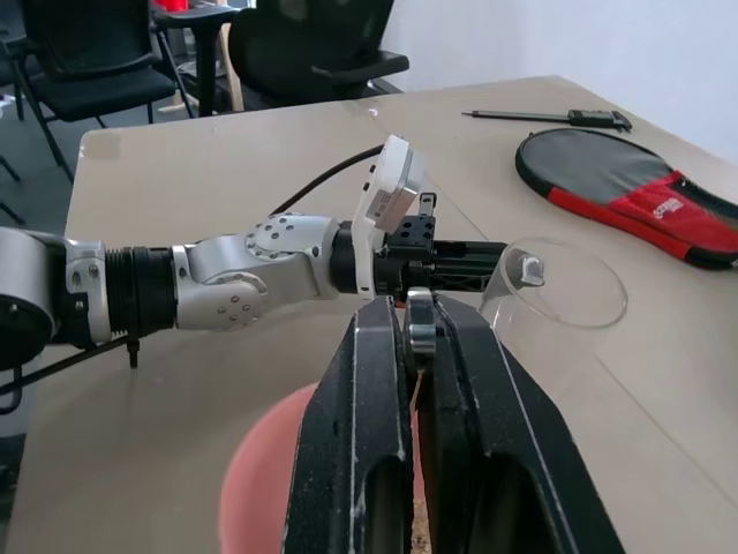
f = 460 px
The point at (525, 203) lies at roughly 49.5 cm from the camera.
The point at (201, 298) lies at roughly 26.6 cm from the camera.
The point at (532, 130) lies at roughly 63.3 cm from the camera.
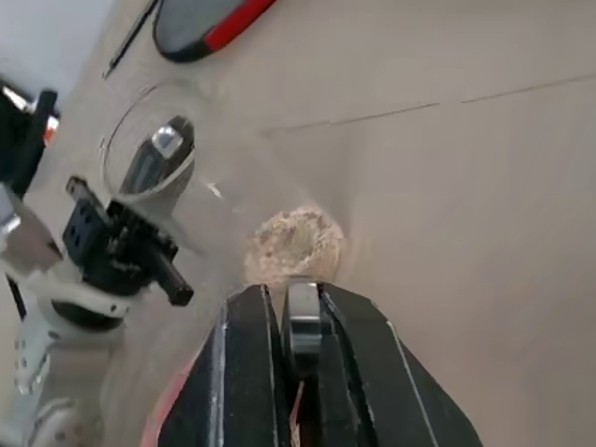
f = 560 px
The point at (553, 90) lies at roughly 27.4 cm from the camera.
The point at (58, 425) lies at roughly 29.0 cm from the camera.
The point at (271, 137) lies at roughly 40.2 cm from the camera.
